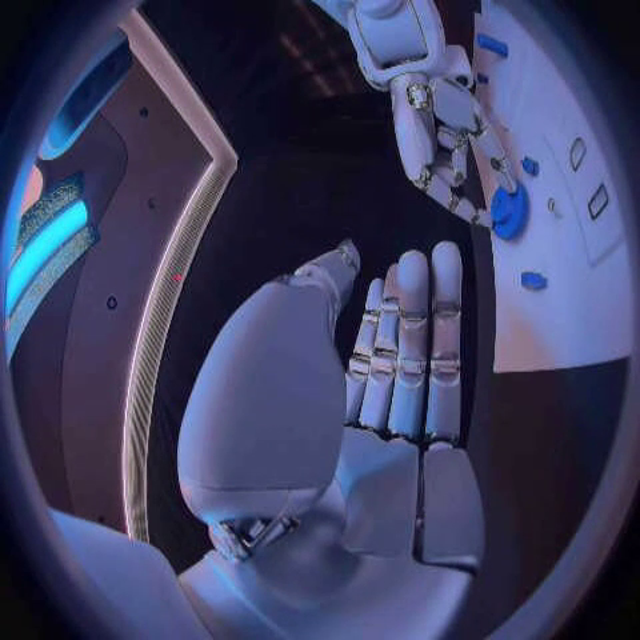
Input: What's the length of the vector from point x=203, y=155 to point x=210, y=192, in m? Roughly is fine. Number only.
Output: 0.37
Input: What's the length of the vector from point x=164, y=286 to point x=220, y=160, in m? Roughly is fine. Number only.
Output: 1.13
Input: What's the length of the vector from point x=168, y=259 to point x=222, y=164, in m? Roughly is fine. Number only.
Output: 0.93
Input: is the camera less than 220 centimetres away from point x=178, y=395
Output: Yep.
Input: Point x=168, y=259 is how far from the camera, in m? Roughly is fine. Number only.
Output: 1.07
